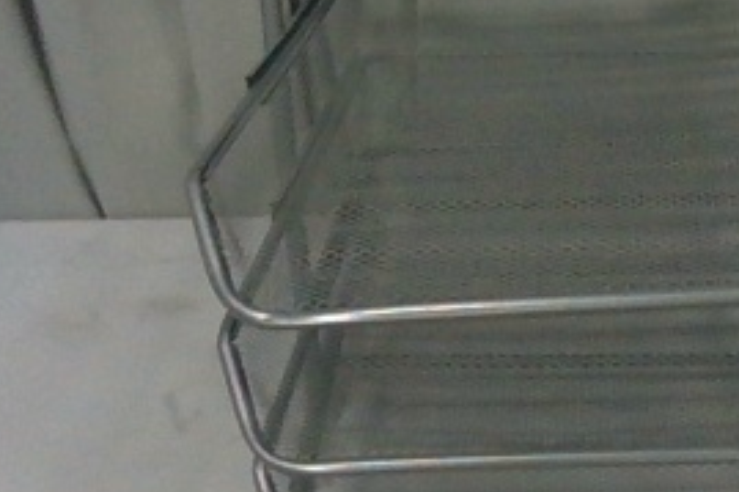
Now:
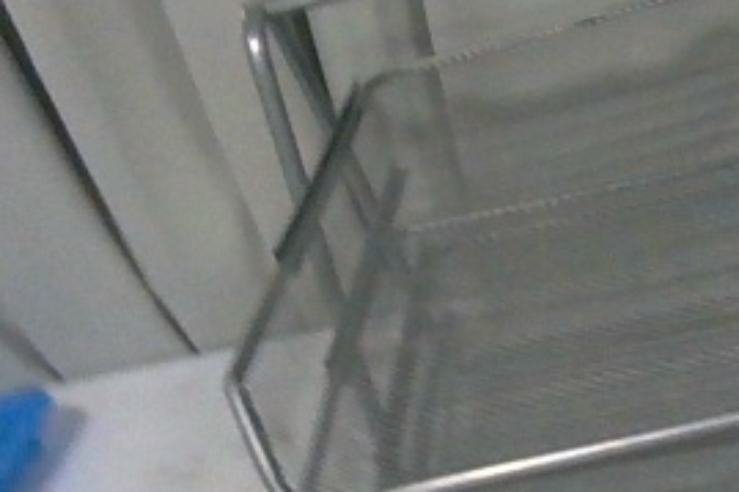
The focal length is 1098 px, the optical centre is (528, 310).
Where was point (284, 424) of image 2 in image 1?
[235, 235]
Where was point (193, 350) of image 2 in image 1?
[101, 214]
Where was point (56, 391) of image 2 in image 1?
out of view
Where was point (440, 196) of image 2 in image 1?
[393, 98]
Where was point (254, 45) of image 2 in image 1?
out of view
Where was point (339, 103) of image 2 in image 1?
out of view
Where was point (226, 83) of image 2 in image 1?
out of view
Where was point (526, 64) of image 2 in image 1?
out of view
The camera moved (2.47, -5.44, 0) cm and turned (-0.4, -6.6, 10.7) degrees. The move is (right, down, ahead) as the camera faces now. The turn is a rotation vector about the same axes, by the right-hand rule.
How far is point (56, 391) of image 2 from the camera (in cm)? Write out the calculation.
Match in image 1: out of view, so can't triangulate
Depth ~ 79.1 cm
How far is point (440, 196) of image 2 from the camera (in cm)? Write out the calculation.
Match in image 1: (393, 98)
Lens distortion: small
With the camera's turn undone = (393, 98) rotated by (0.4, 6.6, -10.7) degrees = (482, 109)
Disparity in y = 109 - 196 = -87 px
Pixels from centre = 109 - 310 = -201 px
Depth = (focal length * move down - pixels from centre * move ahead) / disparity = (1098 * (-5.44) - (-201) * 0) / (-87) = (-5973.12 - 0) / (-87) = -5973.12 / (-87) = 68.7 cm
